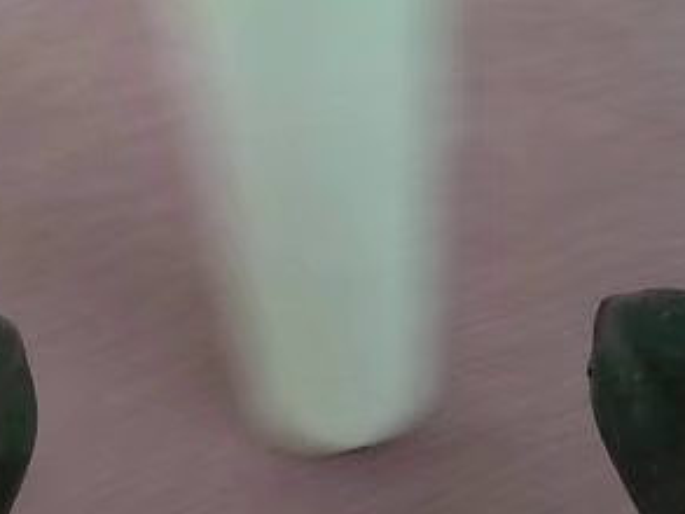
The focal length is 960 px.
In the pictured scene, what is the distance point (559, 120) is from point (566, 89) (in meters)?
0.014

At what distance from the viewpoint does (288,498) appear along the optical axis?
16.3 centimetres

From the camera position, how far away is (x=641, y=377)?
94 mm

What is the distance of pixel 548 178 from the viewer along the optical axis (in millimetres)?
224

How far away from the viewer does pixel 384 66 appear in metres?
0.125

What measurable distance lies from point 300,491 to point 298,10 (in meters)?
0.086

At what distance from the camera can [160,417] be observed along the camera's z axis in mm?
179

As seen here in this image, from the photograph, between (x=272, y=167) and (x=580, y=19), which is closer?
(x=272, y=167)

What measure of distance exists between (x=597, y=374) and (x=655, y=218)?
0.378ft

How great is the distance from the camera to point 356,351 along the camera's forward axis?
15.5 cm

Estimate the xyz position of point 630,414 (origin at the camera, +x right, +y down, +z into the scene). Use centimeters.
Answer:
(2.8, 1.5, 9.6)

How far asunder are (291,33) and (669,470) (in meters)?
0.066

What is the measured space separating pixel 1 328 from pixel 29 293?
124 mm

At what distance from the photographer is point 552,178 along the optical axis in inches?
8.82

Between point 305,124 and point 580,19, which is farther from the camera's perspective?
point 580,19

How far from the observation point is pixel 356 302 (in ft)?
0.485

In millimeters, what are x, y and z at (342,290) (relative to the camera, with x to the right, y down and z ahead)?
(0, 5, 146)

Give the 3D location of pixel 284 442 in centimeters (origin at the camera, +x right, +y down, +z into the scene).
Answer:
(-1.1, 3.4, 17.2)

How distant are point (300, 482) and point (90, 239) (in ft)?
0.300

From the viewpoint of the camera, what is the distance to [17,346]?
9.7 cm
